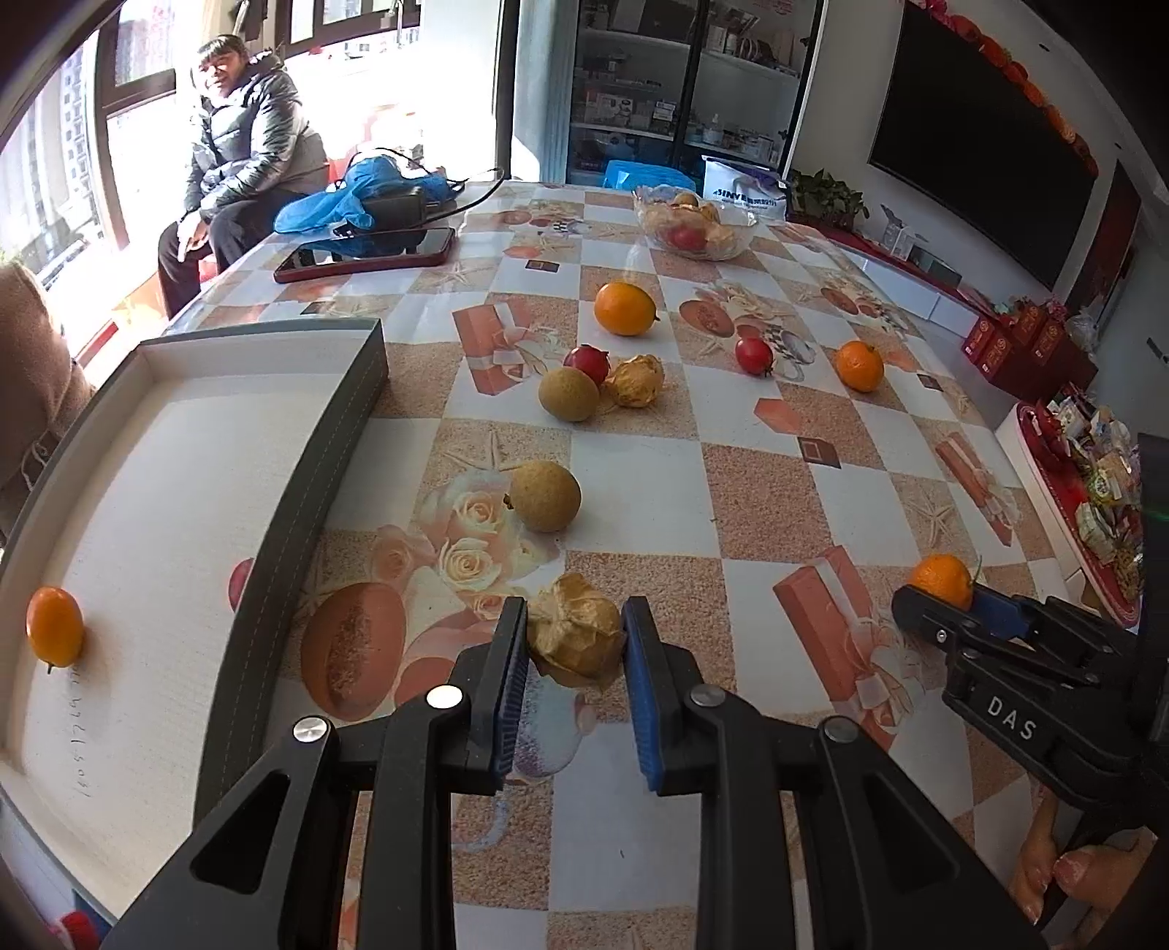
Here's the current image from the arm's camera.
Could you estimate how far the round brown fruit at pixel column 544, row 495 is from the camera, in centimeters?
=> Its depth is about 16.3 centimeters.
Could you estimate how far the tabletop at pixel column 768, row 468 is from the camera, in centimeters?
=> Its depth is about 21.1 centimeters.
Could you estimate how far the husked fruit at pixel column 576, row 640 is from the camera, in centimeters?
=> Its depth is about 9.9 centimeters.
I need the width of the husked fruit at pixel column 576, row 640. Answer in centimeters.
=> That'd be about 2.7 centimeters.
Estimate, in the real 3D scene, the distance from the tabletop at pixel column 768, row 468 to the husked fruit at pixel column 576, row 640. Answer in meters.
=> Around 0.155 meters.
